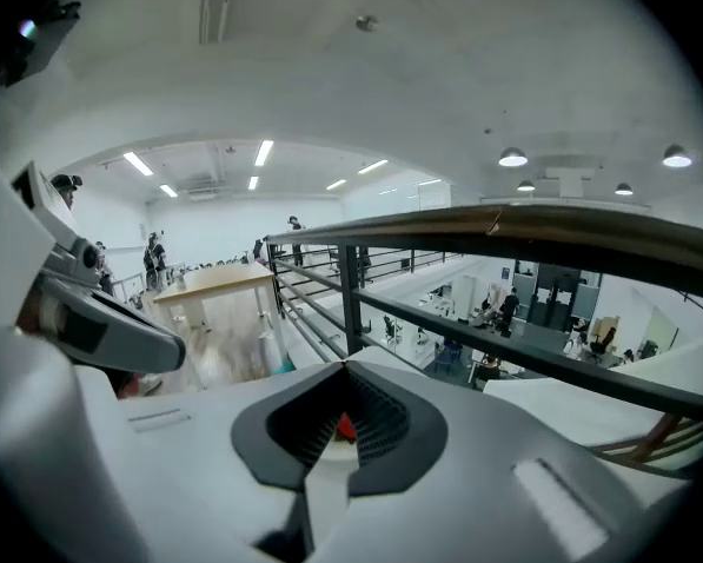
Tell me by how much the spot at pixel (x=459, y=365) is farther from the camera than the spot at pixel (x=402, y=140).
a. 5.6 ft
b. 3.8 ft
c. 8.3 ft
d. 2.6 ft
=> a
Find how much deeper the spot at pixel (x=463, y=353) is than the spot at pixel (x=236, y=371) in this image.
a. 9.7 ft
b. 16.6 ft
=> a
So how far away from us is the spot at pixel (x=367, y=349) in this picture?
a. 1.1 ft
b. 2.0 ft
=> a
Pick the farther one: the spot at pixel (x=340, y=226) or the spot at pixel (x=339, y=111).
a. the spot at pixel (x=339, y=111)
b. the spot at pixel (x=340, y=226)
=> a
